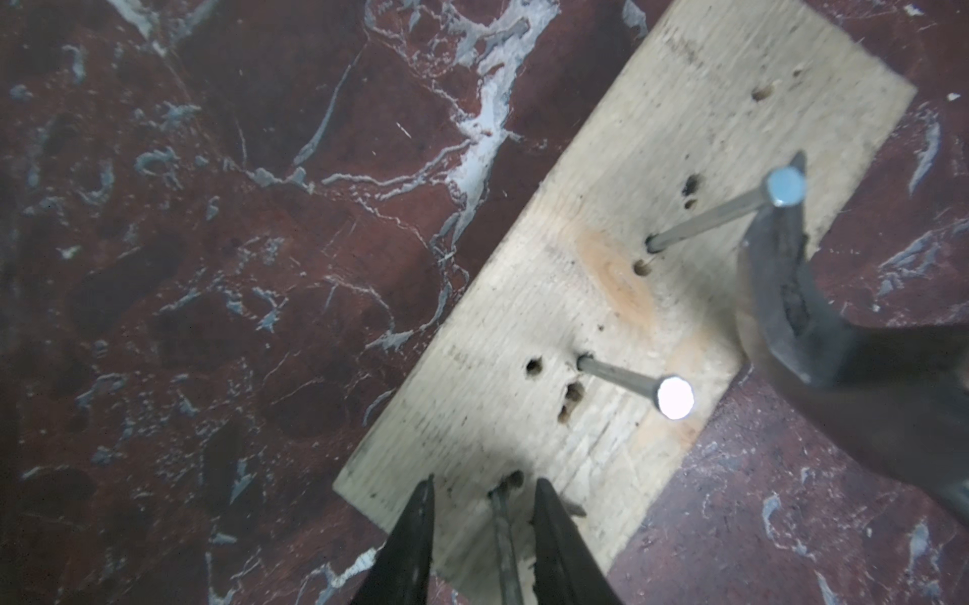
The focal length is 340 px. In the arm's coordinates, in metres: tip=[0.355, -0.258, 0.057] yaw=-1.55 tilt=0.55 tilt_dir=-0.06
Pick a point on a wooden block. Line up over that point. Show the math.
Wooden block: at (556, 299)
Where the gripper would land: (483, 487)
Gap right in the image ≈ 0.022 m
Gap up in the image ≈ 0.052 m
Image right, in the arm's axes = (cos(yaw), sin(yaw)) = (cos(-1.55), sin(-1.55)) = (0.021, -1.000)
Image up, in the arm's axes = (-sin(yaw), cos(yaw)) = (1.000, 0.021)
Move = gap right × image right + gap up × image up = 0.022 × (0.021, -1.000) + 0.052 × (1.000, 0.021) = (0.052, -0.021) m
Goal = tip + move = (0.355, -0.258) + (0.052, -0.021) = (0.407, -0.279) m
Length of the move = √(0.052² + (-0.021)²) = 0.056 m
Already lined up (within 0.02 m)? 0.056 ≥ 0.02, so no
